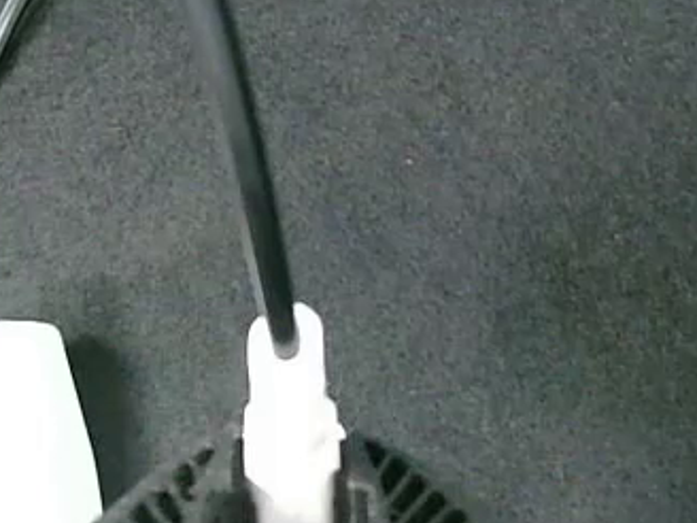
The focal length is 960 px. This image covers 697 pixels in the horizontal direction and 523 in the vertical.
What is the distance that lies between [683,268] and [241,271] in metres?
0.090

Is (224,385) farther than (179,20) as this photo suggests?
No

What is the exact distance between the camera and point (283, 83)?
0.711 feet

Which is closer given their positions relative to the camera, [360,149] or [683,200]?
[683,200]

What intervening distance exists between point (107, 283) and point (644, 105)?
0.397 ft

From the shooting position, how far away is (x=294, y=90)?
0.215m

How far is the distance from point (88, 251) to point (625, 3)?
12.7 cm

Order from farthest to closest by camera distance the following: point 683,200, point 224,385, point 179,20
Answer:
point 179,20
point 224,385
point 683,200

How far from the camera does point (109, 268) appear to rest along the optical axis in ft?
0.722

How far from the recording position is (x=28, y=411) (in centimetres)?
19.4

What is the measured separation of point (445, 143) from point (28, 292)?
10.2 centimetres

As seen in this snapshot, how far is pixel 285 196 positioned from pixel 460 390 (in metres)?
0.057

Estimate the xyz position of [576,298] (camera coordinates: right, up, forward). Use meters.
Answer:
(0.044, -0.007, 0.183)

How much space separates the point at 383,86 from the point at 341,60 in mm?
12

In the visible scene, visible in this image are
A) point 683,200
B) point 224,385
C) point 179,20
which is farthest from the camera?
point 179,20

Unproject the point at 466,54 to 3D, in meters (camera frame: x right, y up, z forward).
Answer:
(0.024, 0.043, 0.204)

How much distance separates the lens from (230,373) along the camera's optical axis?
0.668ft

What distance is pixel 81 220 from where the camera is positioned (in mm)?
226

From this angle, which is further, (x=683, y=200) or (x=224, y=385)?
(x=224, y=385)

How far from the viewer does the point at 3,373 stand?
19.5cm

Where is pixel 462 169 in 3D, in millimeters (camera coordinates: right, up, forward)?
(23, 19, 198)

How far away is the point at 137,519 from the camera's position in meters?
0.111

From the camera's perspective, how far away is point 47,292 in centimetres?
22.4
